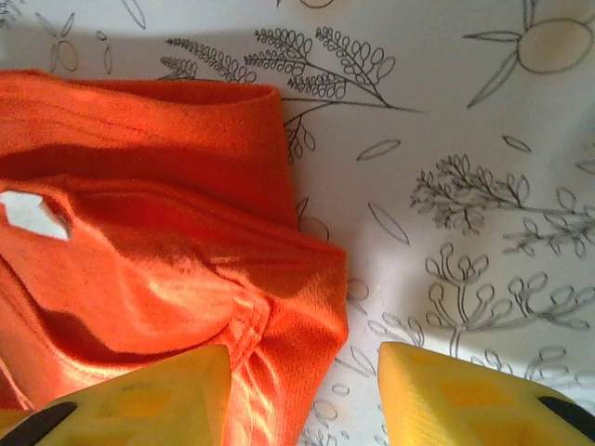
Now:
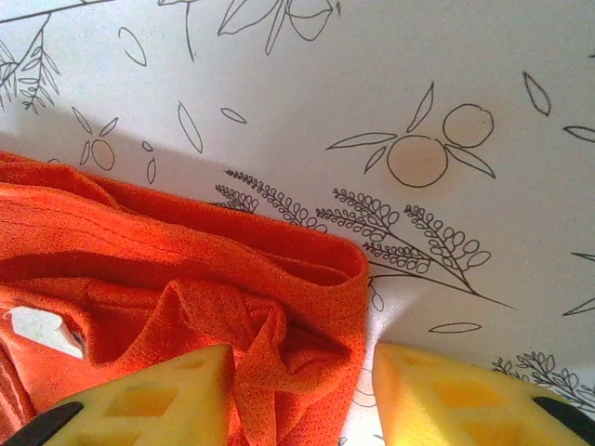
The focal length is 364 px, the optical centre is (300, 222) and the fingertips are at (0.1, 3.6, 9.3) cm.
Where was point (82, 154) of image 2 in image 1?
[50, 60]
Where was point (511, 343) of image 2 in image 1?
[428, 151]
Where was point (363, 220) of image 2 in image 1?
[283, 56]
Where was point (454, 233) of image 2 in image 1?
[360, 46]
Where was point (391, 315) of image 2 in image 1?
[323, 152]
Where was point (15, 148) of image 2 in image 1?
out of view
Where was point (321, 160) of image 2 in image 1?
[238, 4]
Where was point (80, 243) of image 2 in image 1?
[53, 135]
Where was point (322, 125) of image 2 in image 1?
out of view
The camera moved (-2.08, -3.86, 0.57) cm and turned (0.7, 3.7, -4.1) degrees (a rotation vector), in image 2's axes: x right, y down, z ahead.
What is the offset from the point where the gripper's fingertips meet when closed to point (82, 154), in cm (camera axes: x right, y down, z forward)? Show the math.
Match in image 1: (50, 60)
Lens distortion: small
Corrected for the turn = (50, 60) rotated by (-0.7, -3.7, 4.1) degrees = (28, 39)
Parallax in y = 39 - 154 = -115 px
Pixels from centre = 39 - 222 = -183 px
Depth = (focal length * move down - pixels from centre * move ahead) / parallax = (364 * (-3.86) - (-183) * 0.57) / (-115) = (-1405.04 - (-104.31)) / (-115) = -1300.73 / (-115) = 11.3 cm
Right of the camera = (x - centre x) * depth / focal length = (82 - 300) * 11.3 / 364 = -6.8 cm
Down from the camera = (y - centre y) * depth / focal length = (154 - 222) * 11.3 / 364 = -2.1 cm
Offset = (right, down, depth) - fingertips = (-6.8, -2.1, 11.3) - (0.1, 3.6, 9.3) = (-6.9, -5.7, 2.0) cm
Is that point where the fingertips would close? no
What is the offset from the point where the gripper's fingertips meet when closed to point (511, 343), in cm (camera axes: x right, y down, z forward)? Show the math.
Match in image 1: (428, 151)
Lens distortion: small
Corrected for the turn = (428, 151) rotated by (-0.7, -3.7, 4.1) degrees = (406, 165)
Parallax in y = 165 - 343 = -178 px
Pixels from centre = 165 - 222 = -57 px
Depth = (focal length * move down - pixels from centre * move ahead) / parallax = (364 * (-3.86) - (-57) * 0.57) / (-178) = (-1405.04 - (-32.49)) / (-178) = -1372.55 / (-178) = 7.7 cm
Right of the camera = (x - centre x) * depth / focal length = (511 - 300) * 7.7 / 364 = 4.5 cm
Down from the camera = (y - centre y) * depth / focal length = (343 - 222) * 7.7 / 364 = 2.6 cm
Offset = (right, down, depth) - fingertips = (4.5, 2.6, 7.7) - (0.1, 3.6, 9.3) = (4.4, -1.0, -1.6) cm
Is that point where the fingertips would close? maybe
